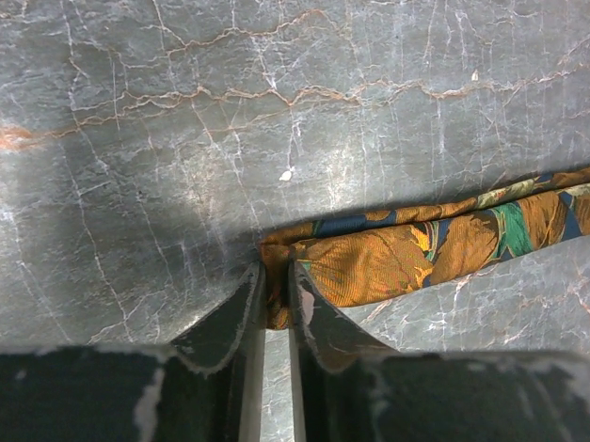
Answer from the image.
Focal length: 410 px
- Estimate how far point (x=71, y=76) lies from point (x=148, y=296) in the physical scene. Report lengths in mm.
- 71 mm
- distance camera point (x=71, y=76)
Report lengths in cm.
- 11.0 cm
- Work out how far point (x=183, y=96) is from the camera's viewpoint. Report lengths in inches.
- 5.0 in
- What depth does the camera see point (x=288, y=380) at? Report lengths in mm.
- 173 mm
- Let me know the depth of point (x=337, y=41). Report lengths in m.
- 0.149 m
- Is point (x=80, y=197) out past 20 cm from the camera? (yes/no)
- no
